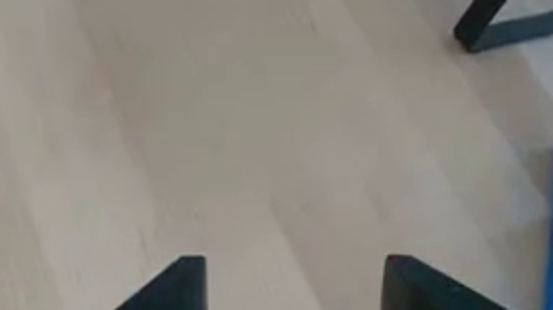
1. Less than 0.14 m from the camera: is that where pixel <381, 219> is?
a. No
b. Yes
a
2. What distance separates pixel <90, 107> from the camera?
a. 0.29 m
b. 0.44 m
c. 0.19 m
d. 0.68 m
a
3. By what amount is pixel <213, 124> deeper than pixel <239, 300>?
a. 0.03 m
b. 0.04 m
b
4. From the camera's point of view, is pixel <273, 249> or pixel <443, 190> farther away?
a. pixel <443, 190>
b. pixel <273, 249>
a
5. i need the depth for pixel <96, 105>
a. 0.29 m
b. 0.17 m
a
